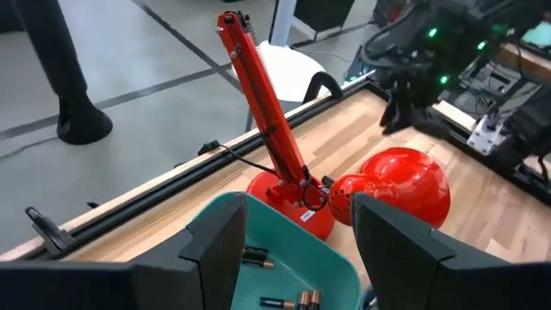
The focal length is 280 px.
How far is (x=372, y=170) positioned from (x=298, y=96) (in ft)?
2.437

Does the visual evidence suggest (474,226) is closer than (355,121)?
Yes

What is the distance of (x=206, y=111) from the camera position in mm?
1953

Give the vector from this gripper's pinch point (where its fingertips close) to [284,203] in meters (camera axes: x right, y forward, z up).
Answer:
(0.001, 0.322, -0.052)

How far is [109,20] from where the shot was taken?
8.233 feet

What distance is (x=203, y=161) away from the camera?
0.476 metres

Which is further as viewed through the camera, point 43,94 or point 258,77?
point 43,94

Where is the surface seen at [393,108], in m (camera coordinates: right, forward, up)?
(0.195, 0.469, 0.082)

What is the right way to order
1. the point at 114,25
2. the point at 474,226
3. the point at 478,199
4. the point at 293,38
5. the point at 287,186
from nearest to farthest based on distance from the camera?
1. the point at 287,186
2. the point at 474,226
3. the point at 478,199
4. the point at 114,25
5. the point at 293,38

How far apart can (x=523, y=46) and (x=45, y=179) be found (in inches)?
97.49

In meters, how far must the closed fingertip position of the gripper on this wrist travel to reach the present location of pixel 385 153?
0.282

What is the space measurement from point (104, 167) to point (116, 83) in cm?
76.8

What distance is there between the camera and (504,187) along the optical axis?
61.2cm

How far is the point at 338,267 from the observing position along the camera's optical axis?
349mm

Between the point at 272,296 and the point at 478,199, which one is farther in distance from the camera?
the point at 478,199

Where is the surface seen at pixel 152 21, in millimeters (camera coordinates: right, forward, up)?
(-1205, 2667, 1319)

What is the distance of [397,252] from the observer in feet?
0.243

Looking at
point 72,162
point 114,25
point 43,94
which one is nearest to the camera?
point 72,162

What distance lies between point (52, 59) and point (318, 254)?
1.472 meters

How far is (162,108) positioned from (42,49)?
0.742 m

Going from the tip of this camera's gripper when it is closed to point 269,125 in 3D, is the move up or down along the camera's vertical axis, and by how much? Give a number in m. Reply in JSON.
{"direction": "up", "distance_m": 0.061}

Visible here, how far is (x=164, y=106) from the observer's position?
6.234 feet

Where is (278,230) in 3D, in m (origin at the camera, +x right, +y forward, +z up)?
(0.001, 0.379, -0.099)

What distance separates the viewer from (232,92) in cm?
216.4

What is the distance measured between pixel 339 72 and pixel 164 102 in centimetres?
177.2

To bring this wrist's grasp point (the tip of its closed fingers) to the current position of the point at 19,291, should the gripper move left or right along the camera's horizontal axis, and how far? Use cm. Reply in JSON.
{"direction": "left", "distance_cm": 4.2}

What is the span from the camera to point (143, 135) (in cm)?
169.2
